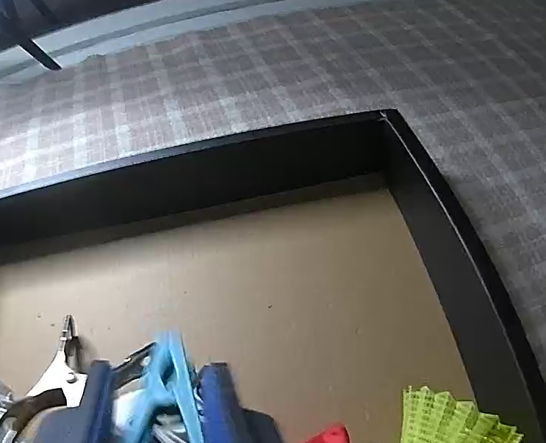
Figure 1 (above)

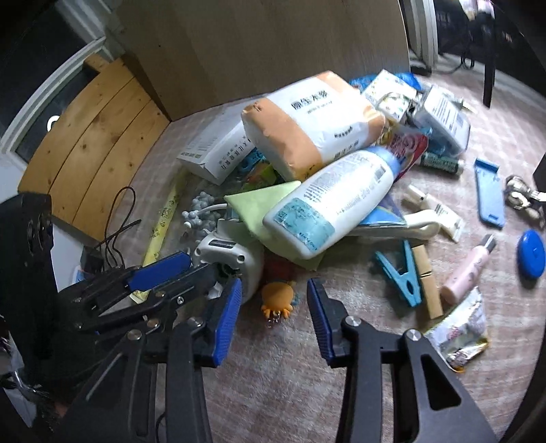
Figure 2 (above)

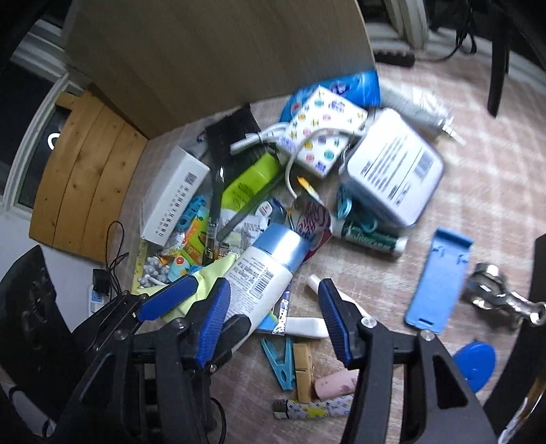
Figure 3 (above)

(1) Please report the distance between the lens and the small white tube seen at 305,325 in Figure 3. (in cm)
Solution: 14.4 centimeters
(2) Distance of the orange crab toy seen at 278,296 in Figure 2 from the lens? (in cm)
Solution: 15.8 centimeters
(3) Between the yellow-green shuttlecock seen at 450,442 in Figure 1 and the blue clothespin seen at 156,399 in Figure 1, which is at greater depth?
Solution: The yellow-green shuttlecock
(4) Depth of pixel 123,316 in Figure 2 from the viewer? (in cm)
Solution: 8.4 centimeters
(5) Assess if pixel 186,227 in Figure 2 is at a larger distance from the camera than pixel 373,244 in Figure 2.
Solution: Yes
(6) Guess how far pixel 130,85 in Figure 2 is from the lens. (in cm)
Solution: 35.5 centimeters
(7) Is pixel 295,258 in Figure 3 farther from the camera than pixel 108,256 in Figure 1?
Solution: No
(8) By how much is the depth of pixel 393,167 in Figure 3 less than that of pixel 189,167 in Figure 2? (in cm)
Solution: 14.1 centimeters
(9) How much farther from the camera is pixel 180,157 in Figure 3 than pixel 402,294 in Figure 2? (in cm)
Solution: 9.9 centimeters
